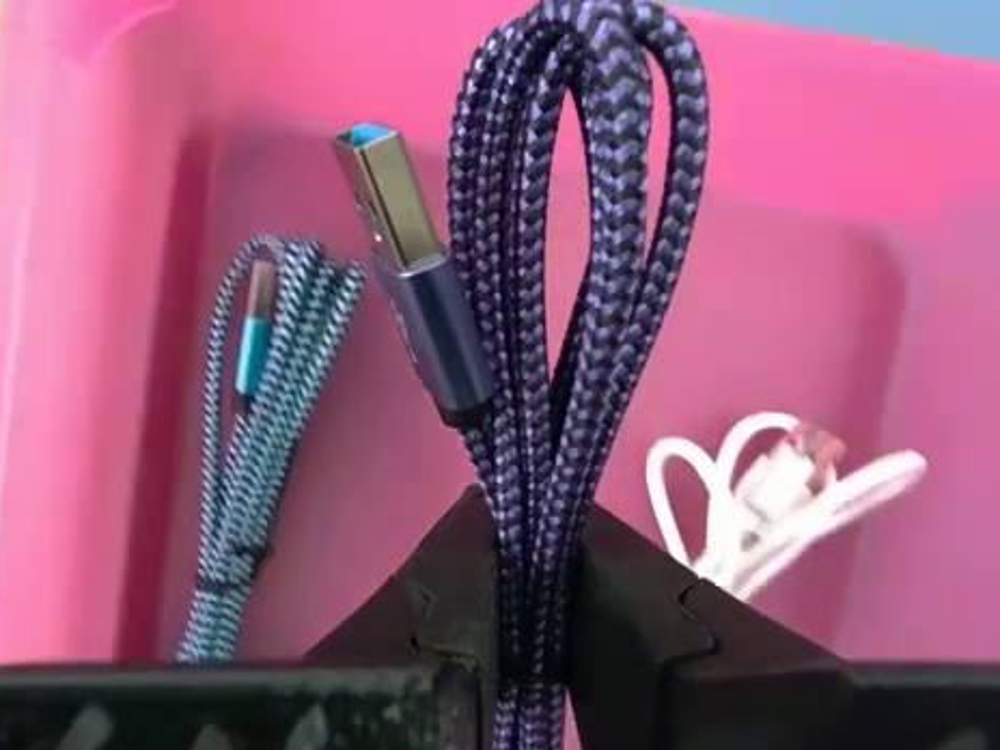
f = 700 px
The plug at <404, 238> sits 79 millimeters from the camera.
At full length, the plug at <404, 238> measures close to 37 millimeters.
